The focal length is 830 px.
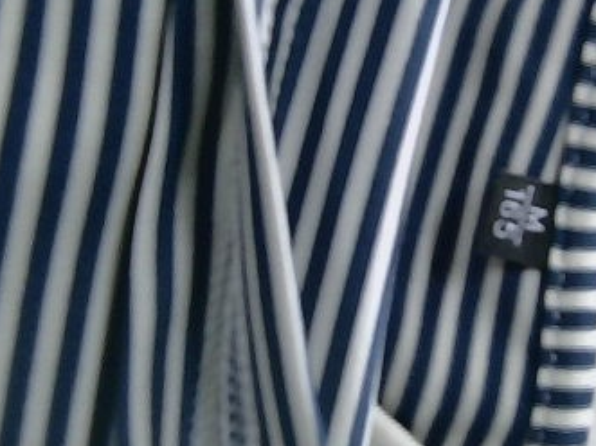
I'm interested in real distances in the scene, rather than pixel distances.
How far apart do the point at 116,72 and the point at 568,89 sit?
70mm

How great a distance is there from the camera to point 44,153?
12.1 centimetres

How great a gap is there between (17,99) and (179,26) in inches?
0.96

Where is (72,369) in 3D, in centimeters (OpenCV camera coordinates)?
(-3.2, 2.1, 12.4)

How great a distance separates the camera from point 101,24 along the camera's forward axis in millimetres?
121

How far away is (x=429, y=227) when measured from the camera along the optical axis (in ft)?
0.440

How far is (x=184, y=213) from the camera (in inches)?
4.90

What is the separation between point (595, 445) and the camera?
0.137m

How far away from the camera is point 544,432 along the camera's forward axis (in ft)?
0.441

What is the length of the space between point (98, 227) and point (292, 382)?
0.036 m

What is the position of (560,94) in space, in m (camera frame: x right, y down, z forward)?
(0.042, -0.021, 0.133)

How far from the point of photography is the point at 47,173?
121mm

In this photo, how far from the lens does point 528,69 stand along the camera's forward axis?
0.133 metres

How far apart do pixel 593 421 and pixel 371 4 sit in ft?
0.257

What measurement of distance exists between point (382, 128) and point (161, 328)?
0.144 feet

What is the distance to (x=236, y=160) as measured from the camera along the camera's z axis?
122 millimetres

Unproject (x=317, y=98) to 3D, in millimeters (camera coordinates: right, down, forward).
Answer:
(3, -18, 123)

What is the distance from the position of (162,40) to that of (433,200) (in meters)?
0.048
